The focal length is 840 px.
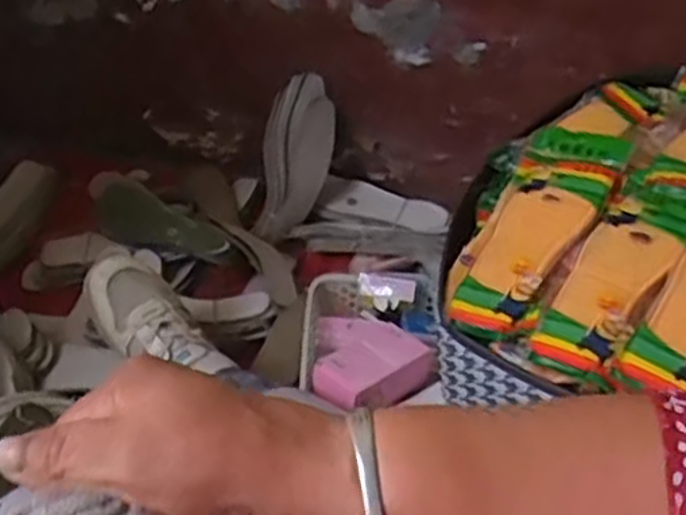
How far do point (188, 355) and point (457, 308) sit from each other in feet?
1.173

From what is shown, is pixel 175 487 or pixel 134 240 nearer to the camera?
pixel 175 487

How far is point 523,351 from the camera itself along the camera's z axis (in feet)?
2.144

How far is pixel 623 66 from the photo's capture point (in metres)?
1.062

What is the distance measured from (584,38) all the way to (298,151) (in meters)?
0.399

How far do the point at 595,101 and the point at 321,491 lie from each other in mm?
697

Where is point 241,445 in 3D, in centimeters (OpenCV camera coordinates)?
(-3.3, 6.2, 27.7)

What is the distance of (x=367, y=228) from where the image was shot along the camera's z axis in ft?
3.871

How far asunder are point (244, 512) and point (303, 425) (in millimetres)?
35

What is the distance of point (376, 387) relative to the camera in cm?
88.8

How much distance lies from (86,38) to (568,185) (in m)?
0.824

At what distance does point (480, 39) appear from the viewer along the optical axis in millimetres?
1090

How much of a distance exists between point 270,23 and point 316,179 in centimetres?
22.5

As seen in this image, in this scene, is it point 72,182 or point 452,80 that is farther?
point 72,182

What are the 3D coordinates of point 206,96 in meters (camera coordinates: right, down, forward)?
(-0.207, -0.245, 1.270)

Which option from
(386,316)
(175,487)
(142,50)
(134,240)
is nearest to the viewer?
(175,487)

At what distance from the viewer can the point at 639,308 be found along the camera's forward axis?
0.658 metres

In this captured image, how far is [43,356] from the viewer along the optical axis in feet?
3.392

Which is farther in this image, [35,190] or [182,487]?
[35,190]

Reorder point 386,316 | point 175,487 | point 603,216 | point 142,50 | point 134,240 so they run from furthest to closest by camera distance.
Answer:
point 142,50 → point 134,240 → point 386,316 → point 603,216 → point 175,487

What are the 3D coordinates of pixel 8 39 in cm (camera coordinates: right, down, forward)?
(-53.5, -34.9, 132.2)

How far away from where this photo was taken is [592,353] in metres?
0.630

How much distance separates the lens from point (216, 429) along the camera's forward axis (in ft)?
0.908
